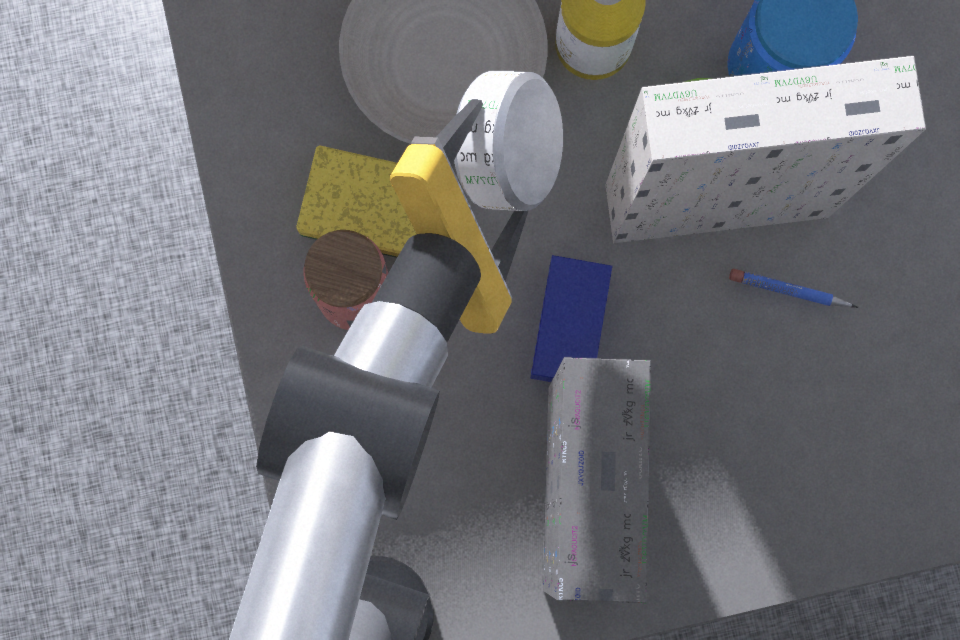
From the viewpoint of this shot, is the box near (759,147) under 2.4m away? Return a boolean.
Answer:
True
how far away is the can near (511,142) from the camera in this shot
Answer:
0.949m
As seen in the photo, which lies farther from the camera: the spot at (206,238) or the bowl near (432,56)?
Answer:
The spot at (206,238)
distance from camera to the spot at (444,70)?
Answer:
1.347m
